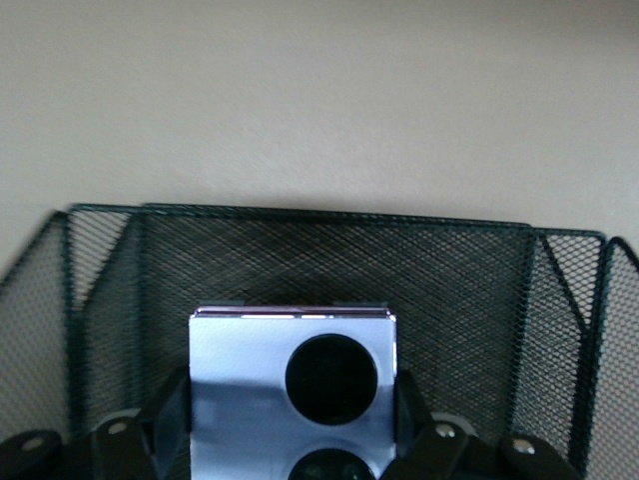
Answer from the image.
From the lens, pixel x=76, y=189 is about twenty-three centimetres away.
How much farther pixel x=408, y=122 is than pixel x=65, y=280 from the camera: seven centimetres.
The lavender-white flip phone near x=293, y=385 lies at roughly thirteen centimetres from the camera.
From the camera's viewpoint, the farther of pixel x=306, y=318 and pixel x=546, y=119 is pixel x=546, y=119.
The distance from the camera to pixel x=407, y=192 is twenty-four centimetres.
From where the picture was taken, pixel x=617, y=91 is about twenty-four centimetres away.
